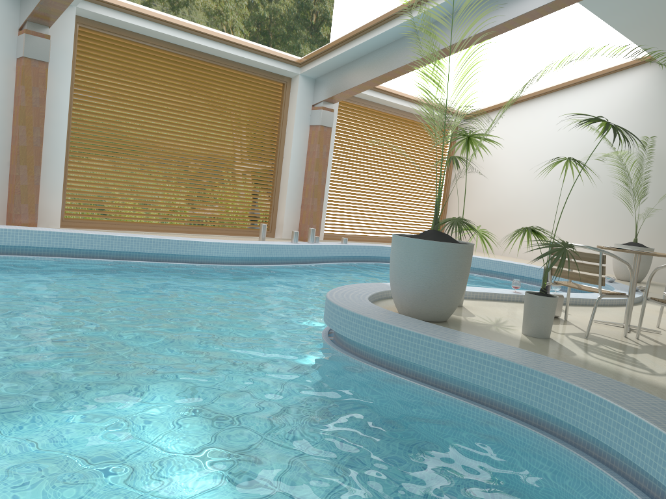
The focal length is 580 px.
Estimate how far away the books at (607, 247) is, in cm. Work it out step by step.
Endpoints: (596, 246), (621, 248)
Actual size ≈ 23.6 cm
Size in the image = √((621 - 596)² + (248 - 246)²) = 25 px
Distance from the camera = focal length × actual size / size in the image = 580 × 23.6 / 25 = 547.5 cm
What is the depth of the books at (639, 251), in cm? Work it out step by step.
Endpoints: (621, 250), (657, 252)
Actual size ≈ 32.5 cm
Size in the image = √((657 - 621)² + (252 - 250)²) = 36 px
Distance from the camera = focal length × actual size / size in the image = 580 × 32.5 / 36 = 523.6 cm
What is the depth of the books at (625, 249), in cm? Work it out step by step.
Endpoints: (605, 247), (645, 250)
Actual size ≈ 36.6 cm
Size in the image = √((645 - 605)² + (250 - 247)²) = 40 px
Distance from the camera = focal length × actual size / size in the image = 580 × 36.6 / 40 = 530.7 cm
